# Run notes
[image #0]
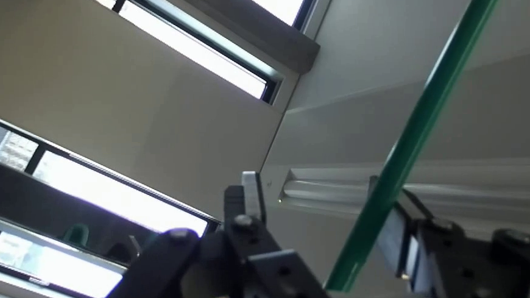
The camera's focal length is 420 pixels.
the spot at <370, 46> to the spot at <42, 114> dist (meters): 2.51
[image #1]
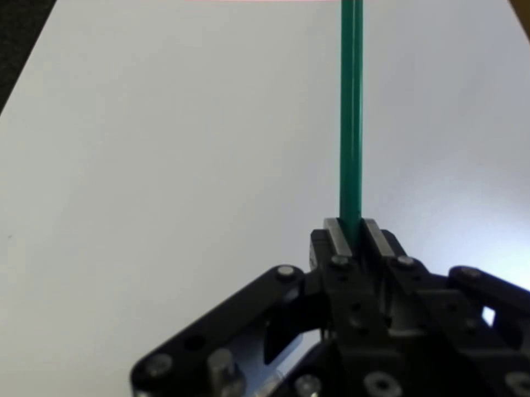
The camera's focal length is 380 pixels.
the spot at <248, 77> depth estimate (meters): 0.36
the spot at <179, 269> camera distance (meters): 0.42
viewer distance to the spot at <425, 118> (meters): 0.49
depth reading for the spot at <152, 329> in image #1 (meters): 0.44
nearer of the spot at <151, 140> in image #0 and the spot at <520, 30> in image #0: spot at <520, 30> in image #0
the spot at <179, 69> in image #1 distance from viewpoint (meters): 0.32
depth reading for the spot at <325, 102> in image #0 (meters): 2.40
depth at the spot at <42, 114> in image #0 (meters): 3.04
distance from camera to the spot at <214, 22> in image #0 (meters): 3.61
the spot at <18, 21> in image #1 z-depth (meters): 0.85
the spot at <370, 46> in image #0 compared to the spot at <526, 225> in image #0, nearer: spot at <526, 225> in image #0
